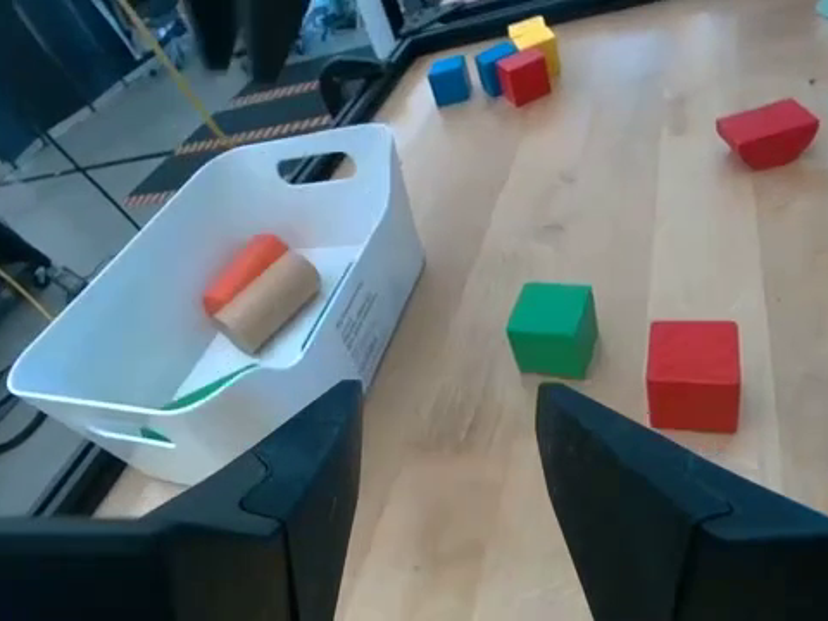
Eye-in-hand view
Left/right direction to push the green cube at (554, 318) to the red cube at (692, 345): right.
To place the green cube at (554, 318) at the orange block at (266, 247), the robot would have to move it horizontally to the left in the image.
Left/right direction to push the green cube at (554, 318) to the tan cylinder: left.
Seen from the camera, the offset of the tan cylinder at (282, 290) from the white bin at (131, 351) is 7.7 centimetres to the right, 3.4 centimetres up and 2.2 centimetres forward.
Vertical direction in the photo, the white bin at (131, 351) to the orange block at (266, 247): up.
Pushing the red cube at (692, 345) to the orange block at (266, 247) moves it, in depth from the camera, farther
